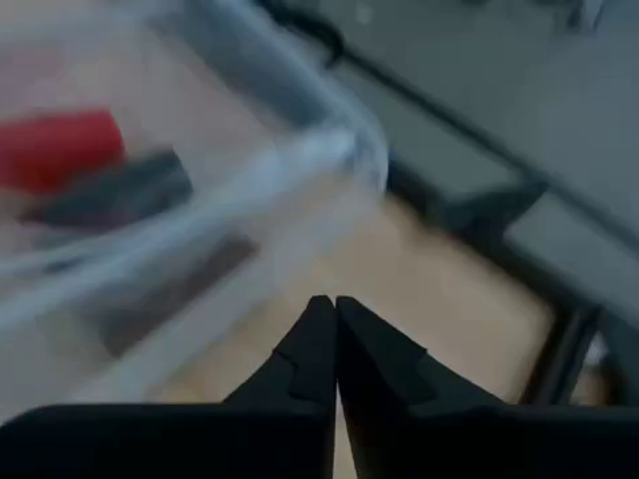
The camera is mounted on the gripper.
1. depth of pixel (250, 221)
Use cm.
About 33.4 centimeters.
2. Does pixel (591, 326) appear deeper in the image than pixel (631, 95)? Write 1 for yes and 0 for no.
0
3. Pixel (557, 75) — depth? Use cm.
Pixel (557, 75) sits about 186.3 centimeters away.
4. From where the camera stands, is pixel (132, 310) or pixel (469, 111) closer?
Pixel (132, 310) is in front.
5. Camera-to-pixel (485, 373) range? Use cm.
32.6 centimeters from the camera.
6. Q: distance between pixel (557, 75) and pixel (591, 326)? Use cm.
I'd say 185.4 centimeters.
